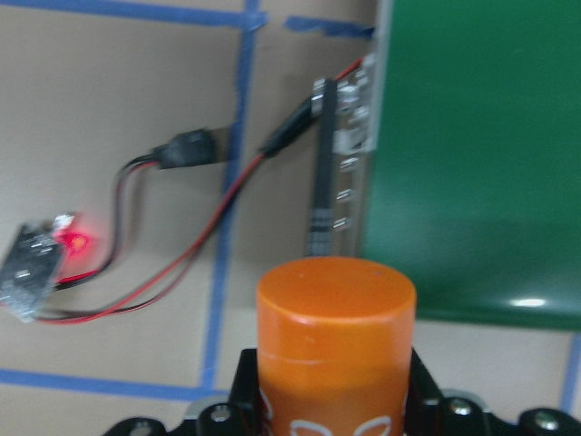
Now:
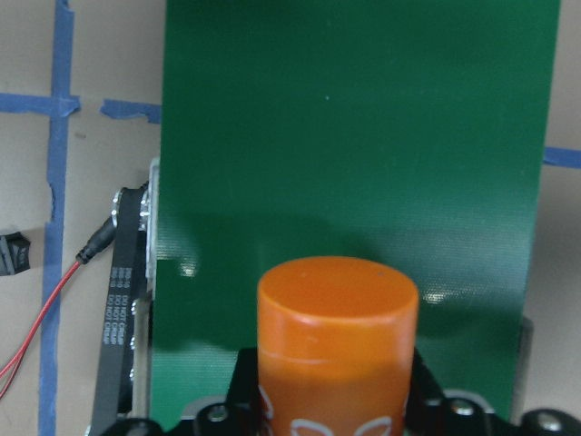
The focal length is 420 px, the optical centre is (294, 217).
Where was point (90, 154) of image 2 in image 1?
[272, 63]
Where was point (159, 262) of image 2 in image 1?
moved
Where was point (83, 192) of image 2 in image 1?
[265, 96]
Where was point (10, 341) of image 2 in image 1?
[192, 229]
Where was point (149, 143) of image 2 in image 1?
[323, 54]
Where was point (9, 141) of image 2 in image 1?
[204, 51]
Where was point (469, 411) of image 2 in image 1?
on the gripper
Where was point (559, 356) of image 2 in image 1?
out of view
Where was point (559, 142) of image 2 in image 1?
out of view
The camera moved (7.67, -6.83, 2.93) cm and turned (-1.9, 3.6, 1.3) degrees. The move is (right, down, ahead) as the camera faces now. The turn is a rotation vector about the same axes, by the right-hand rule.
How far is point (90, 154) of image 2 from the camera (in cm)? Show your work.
Match in image 1: (272, 63)
Lens distortion: small
Without the rotation = (272, 63) rotated by (1.9, -3.6, -1.3) degrees = (241, 47)
Shift in x = 241 - 90 = 151 px
Pixels from centre = 241 - 294 = -53 px
Depth = (focal length × move right - pixels from centre × move ahead) / shift = (420 × 7.67 - (-53) × 2.93) / 151 = (3221.4 - (-155.29)) / 151 = 3376.69 / 151 = 22.4 cm
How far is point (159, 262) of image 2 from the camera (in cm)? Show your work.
Match in image 1: it moved, so can't triangulate
Depth by eye ≈ 15.6 cm
